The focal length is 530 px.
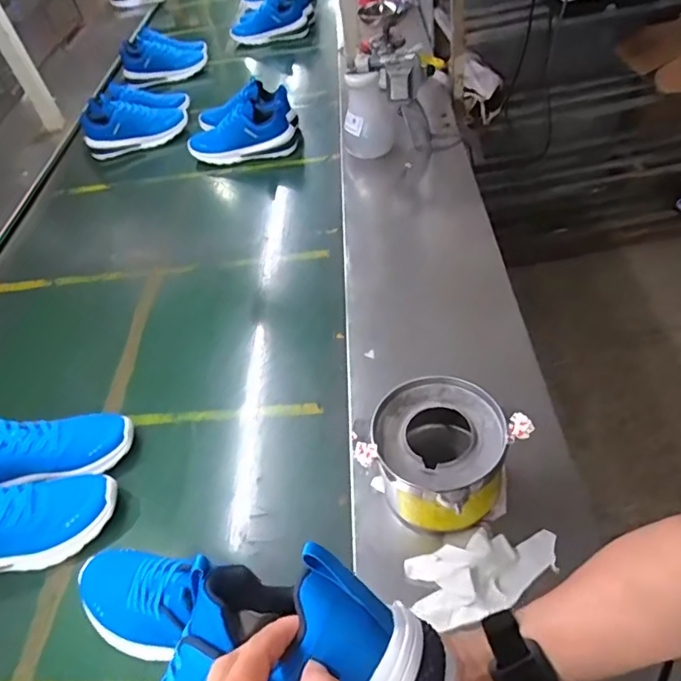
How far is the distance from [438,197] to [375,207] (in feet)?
0.48

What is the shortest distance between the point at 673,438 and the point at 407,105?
1027 millimetres

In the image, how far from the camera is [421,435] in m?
0.66

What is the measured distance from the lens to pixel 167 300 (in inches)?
39.90

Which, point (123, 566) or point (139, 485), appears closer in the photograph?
point (123, 566)

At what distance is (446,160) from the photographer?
117.9 cm

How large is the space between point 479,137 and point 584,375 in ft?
2.43

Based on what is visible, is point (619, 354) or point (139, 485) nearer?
point (139, 485)

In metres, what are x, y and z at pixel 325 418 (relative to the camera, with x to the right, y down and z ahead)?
(-0.023, 0.118, 0.790)

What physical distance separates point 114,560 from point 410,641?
454 millimetres

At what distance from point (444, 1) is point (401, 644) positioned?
1.49 m

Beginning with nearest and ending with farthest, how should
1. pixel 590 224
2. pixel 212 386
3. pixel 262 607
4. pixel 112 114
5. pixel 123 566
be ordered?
pixel 262 607 → pixel 123 566 → pixel 212 386 → pixel 112 114 → pixel 590 224

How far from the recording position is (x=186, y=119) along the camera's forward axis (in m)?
1.39

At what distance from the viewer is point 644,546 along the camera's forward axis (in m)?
0.34

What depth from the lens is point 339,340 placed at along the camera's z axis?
0.85m

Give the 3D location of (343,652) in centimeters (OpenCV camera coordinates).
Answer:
(0.1, 16.1, 27.1)

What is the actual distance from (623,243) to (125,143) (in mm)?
1554

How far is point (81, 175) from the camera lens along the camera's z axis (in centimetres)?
137.1

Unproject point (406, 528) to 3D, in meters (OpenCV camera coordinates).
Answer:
(0.076, 0.219, 0.611)

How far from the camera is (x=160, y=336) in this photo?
3.392ft

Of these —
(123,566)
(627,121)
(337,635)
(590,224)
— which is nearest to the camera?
(337,635)

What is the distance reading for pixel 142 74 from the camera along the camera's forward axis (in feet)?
5.25

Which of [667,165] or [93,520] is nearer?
[93,520]
